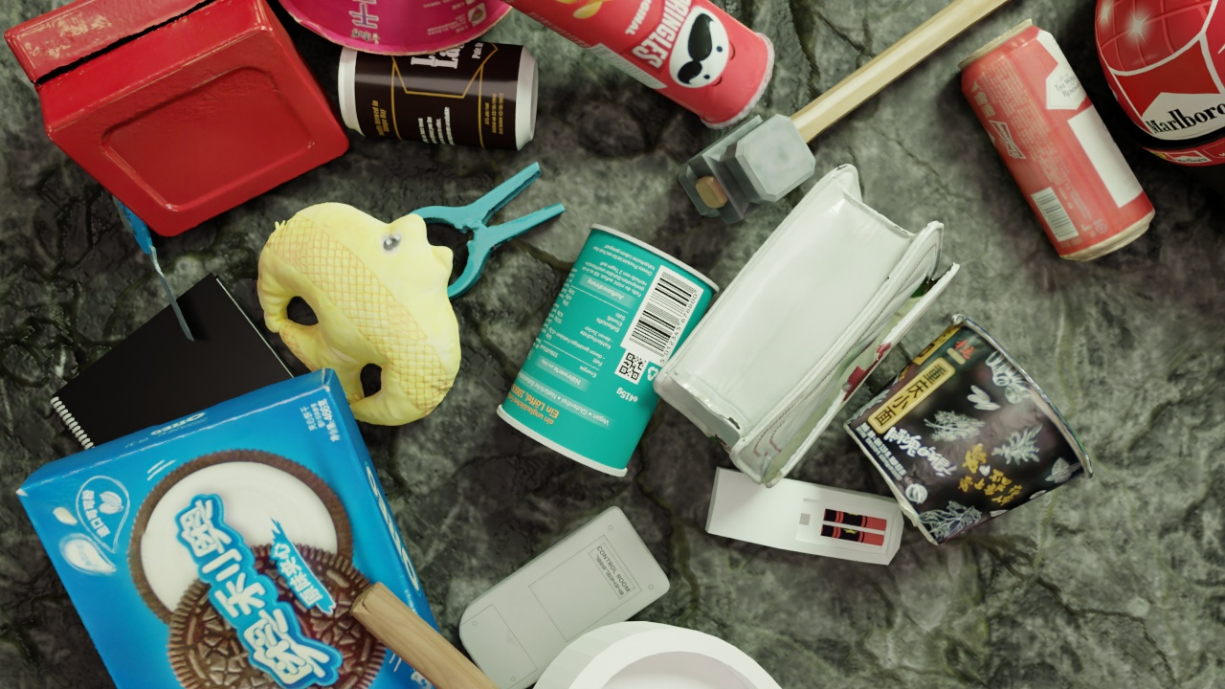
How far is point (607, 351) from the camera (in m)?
0.56
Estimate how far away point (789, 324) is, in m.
0.55
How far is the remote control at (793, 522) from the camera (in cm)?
65.2
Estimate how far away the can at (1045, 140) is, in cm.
62.9
